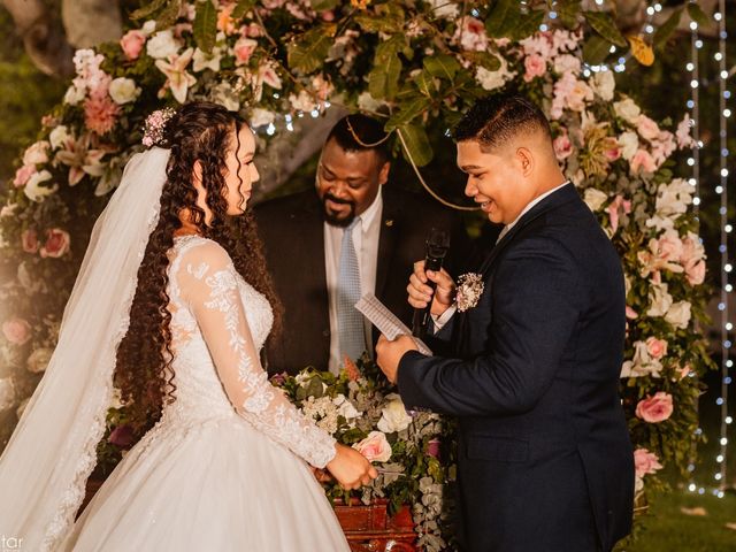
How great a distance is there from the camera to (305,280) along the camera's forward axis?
4141mm

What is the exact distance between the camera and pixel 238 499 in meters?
2.63

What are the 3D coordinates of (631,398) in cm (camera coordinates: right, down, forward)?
(120, 55, 409)

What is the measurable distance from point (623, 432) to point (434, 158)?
70.2 inches

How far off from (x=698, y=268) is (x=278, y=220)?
191 cm

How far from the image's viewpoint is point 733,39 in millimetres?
8766

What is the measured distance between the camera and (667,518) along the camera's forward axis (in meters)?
6.02

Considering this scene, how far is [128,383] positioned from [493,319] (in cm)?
121

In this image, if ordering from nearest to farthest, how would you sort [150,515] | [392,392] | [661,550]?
1. [150,515]
2. [392,392]
3. [661,550]

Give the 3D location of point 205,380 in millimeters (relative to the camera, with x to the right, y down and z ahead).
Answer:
(-503, 321, 2789)

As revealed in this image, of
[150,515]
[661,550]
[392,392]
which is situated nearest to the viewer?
[150,515]

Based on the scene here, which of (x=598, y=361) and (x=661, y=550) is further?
(x=661, y=550)

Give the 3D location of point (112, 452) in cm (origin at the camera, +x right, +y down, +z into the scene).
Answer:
(-108, 75, 381)

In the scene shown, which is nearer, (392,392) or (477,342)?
(477,342)

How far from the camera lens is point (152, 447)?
109 inches

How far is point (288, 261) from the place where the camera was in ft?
13.6

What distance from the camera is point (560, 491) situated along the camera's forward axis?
2.66 m

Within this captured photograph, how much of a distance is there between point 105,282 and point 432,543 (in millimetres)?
1701

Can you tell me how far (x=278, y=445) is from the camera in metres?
2.83

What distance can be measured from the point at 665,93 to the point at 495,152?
250 inches

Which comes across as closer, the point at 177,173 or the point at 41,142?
the point at 177,173

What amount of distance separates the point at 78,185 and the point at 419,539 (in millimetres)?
2272

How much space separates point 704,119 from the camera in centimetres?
925
